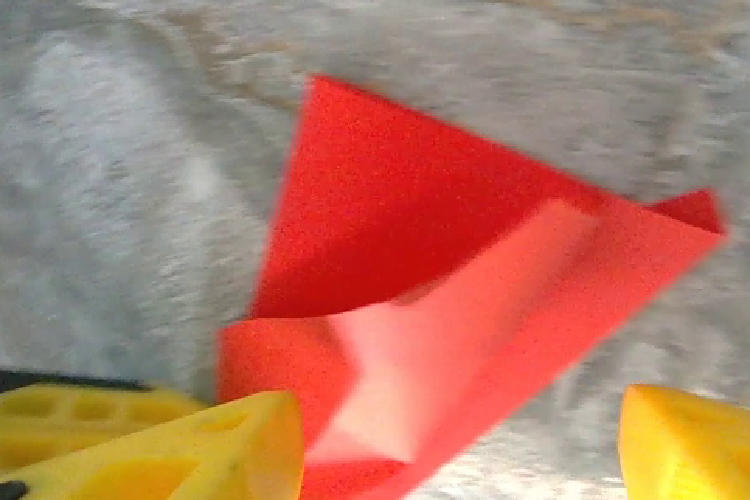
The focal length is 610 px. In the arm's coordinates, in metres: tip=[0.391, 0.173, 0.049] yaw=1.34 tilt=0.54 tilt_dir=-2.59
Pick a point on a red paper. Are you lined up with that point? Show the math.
Red paper: pixel (441, 272)
Going straight down, the gripper lands at: (518, 358)
Error right in the picture ≈ -0.016 m
Error up in the picture ≈ 0.016 m
Picture right, in the arm's axes = (cos(yaw), sin(yaw)) = (cos(1.34), sin(1.34)) = (0.229, 0.973)
Picture up, in the arm's axes = (-sin(yaw), cos(yaw)) = (-0.973, 0.229)
Move = error right × picture right + error up × picture up = -0.016 × (0.229, 0.973) + 0.016 × (-0.973, 0.229) = (-0.019, -0.012) m
New position = tip + move = (0.391, 0.173) + (-0.019, -0.012) = (0.372, 0.161) m
Distance to move = √((-0.019)² + (-0.012)²) = 0.022 m
Lined up (within 0.02 m)? 0.022 ≥ 0.02, so no
